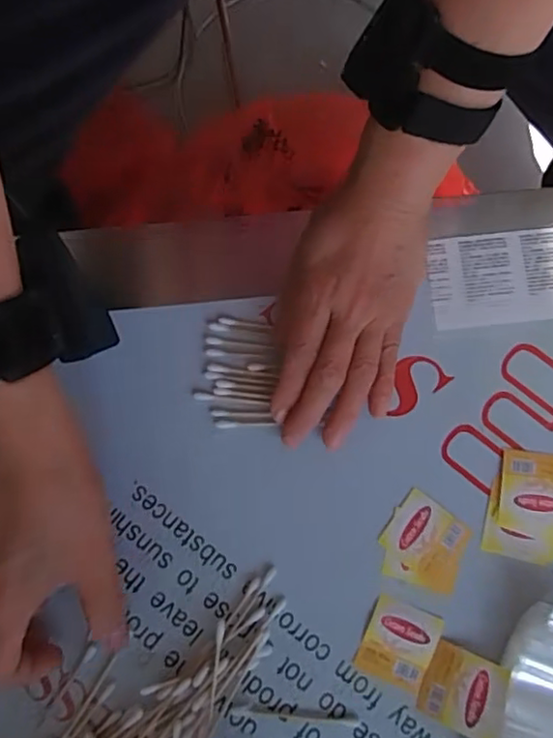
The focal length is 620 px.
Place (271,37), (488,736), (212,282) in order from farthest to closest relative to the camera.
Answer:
(271,37)
(212,282)
(488,736)

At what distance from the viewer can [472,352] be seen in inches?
15.08

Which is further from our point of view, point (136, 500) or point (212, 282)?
point (212, 282)

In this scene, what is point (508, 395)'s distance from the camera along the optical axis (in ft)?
1.243

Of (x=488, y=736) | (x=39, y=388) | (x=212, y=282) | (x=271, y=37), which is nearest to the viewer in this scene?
(x=39, y=388)

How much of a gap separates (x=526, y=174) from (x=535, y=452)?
633 mm

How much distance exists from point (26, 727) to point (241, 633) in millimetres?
126

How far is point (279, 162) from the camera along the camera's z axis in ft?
2.510

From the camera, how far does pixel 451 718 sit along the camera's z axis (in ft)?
1.152

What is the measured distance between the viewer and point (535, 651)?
342 millimetres

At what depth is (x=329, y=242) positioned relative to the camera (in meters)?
0.355

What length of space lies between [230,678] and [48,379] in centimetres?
19.1

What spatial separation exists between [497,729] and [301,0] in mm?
976

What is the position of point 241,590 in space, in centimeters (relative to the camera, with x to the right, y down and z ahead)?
(-1.9, 12.5, 37.0)

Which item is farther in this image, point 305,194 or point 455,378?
point 305,194

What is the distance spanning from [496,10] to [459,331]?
0.624 feet

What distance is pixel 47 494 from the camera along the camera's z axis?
1.015 feet

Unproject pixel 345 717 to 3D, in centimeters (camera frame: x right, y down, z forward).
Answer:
(4.0, 19.2, 36.1)

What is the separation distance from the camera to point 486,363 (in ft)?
1.253

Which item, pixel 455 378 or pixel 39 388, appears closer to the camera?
pixel 39 388

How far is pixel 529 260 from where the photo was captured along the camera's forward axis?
0.389 m

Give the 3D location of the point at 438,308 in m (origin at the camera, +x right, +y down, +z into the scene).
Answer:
(0.103, -0.039, 0.389)

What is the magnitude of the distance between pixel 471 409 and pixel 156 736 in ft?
0.825
